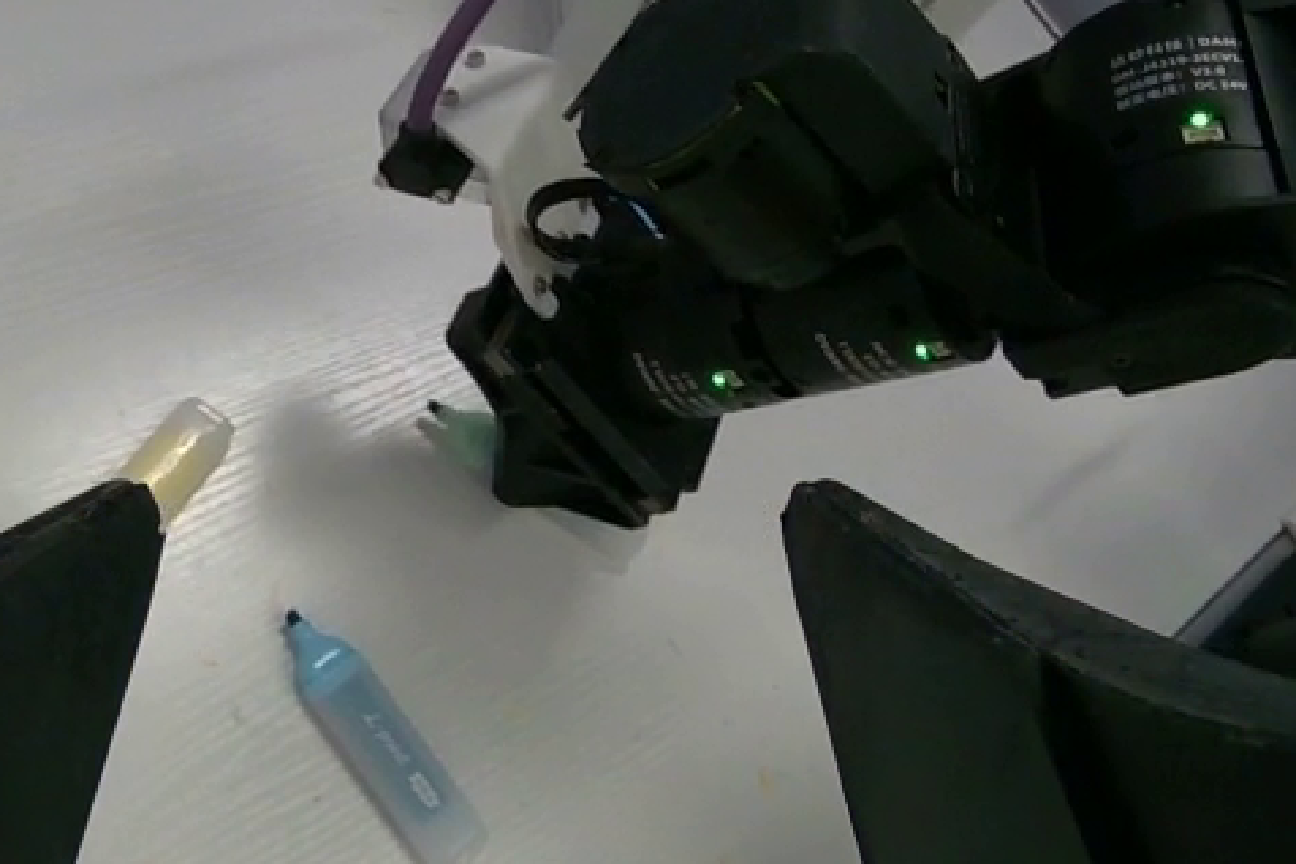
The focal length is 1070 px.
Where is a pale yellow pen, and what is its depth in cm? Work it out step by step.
Pixel: (180, 452)
Opposite edges: (150, 436), (204, 481)
Size in the image = √((204 − 150)² + (481 − 436)²) = 70 px
Actual size ≈ 2.5 cm
Distance = focal length × actual size / size in the image = 1070 × 2.5 / 70 = 38.2 cm
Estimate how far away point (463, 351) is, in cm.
32.9
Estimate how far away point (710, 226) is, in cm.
23.9
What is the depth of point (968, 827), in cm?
9.3
